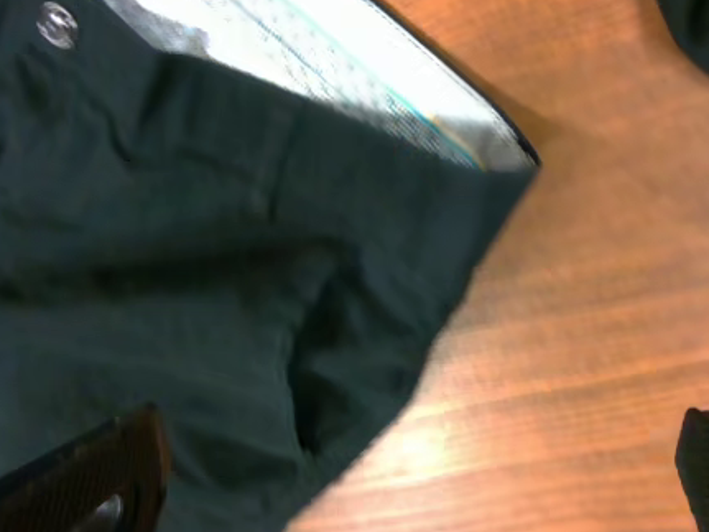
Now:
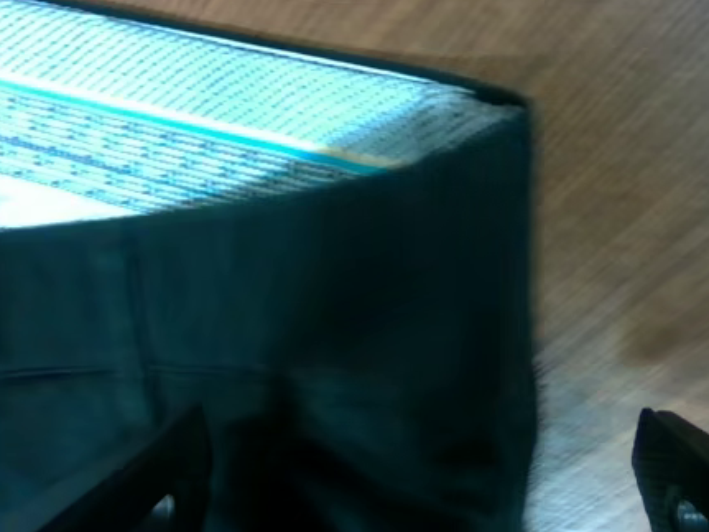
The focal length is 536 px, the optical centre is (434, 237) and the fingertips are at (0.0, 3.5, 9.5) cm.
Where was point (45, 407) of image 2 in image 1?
[201, 176]
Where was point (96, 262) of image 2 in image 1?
[272, 112]
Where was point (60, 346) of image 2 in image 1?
[223, 146]
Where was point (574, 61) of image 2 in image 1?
[575, 147]
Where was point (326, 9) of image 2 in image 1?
[469, 48]
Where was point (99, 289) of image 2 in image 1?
[268, 127]
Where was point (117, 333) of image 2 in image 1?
[267, 157]
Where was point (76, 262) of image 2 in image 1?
[260, 106]
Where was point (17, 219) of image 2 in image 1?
[227, 59]
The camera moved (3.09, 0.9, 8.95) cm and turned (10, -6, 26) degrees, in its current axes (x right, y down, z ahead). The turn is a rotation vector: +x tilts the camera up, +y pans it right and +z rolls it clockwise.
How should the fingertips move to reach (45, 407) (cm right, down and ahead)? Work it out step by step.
Same point in image 1: (201, 176)
Lens distortion: small
Without the rotation = (201, 176) rotated by (-10, 6, -26) degrees = (279, 360)
Disparity in x = 279 - 45 = 234 px
Pixels from centre = 279 - 434 = -155 px
Depth = (focal length * move right - pixels from centre * move ahead) / disparity = (536 * 3.09 - (-155) * 8.95) / 234 = (1656.24 - (-1387.25)) / 234 = 3043.49 / 234 = 13.0 cm
Right of the camera: about -9.6 cm
Down from the camera: about 4.2 cm
From the fingertips = (right, down, depth) - fingertips = (-9.6, 4.2, 13.0) - (0.0, 3.5, 9.5) = (-9.6, 0.7, 3.5) cm
Between the fingers? no
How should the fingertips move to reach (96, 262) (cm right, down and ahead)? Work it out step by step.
Same point in image 1: (272, 112)
Lens distortion: small
Without the rotation = (272, 112) rotated by (-10, 6, -26) degrees = (316, 274)
Disparity in x = 316 - 96 = 220 px
Pixels from centre = 316 - 434 = -118 px
Depth = (focal length * move right - pixels from centre * move ahead) / disparity = (536 * 3.09 - (-118) * 8.95) / 220 = (1656.24 - (-1056.1)) / 220 = 2712.34 / 220 = 12.3 cm
Right of the camera = (x - centre x) * depth / focal length = (96 - 434) * 12.3 / 536 = -7.8 cm
Down from the camera = (y - centre y) * depth / focal length = (262 - 237) * 12.3 / 536 = 0.6 cm
From the fingertips = (right, down, depth) - fingertips = (-7.8, 0.6, 12.3) - (0.0, 3.5, 9.5) = (-7.8, -2.9, 2.8) cm
Between the fingers? no
